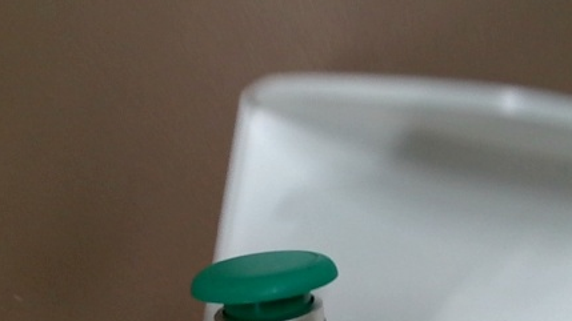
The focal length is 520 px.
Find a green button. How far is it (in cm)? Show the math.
Pixel: (263, 280)
Opposite edges: (207, 302), (336, 269)
Apparent size = √((336 - 207)² + (302 - 269)²) = 133 px
Actual size ≈ 3.4 cm
Distance from the camera = focal length · actual size / apparent size = 520 · 3.4 / 133 = 13.3 cm
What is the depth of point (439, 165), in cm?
26.0
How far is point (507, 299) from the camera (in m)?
0.261
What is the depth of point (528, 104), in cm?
26.6
